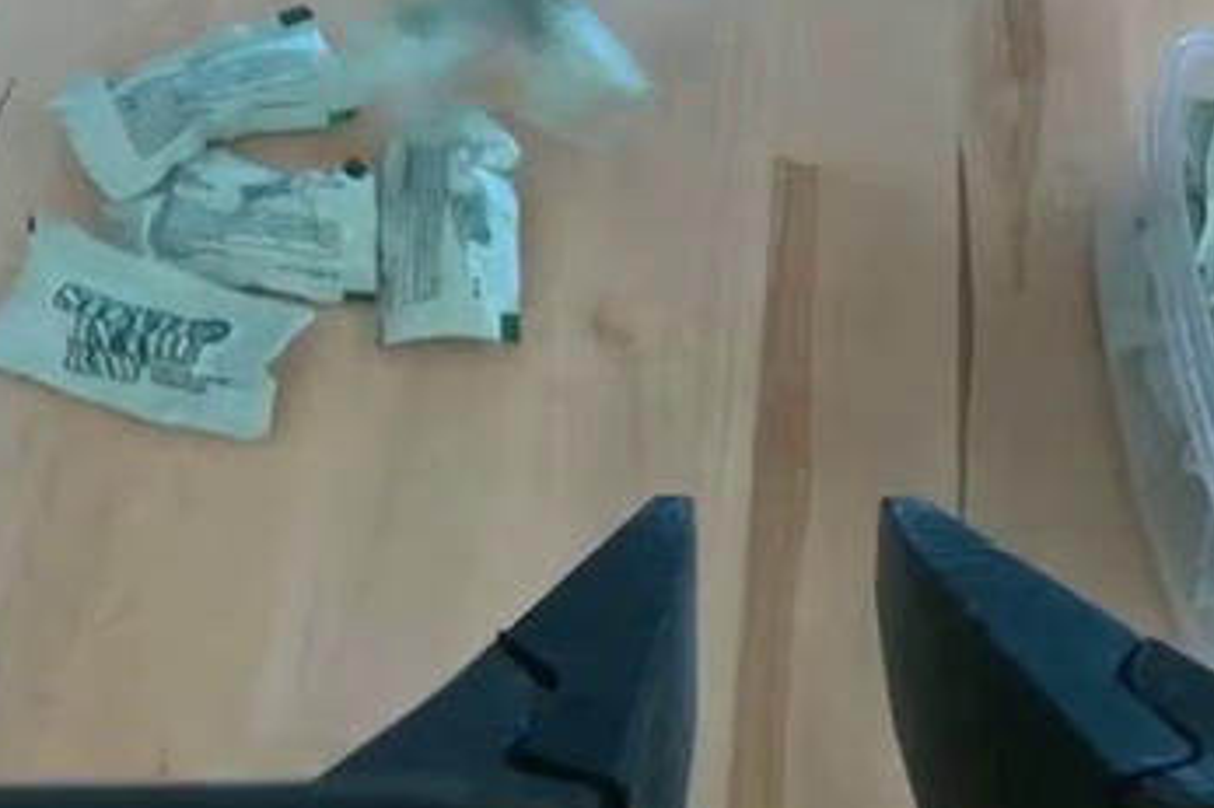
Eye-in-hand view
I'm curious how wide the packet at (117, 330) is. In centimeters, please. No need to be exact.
approximately 3 cm

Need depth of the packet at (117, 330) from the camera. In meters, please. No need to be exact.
approximately 0.21 m

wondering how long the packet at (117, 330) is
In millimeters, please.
approximately 53 mm

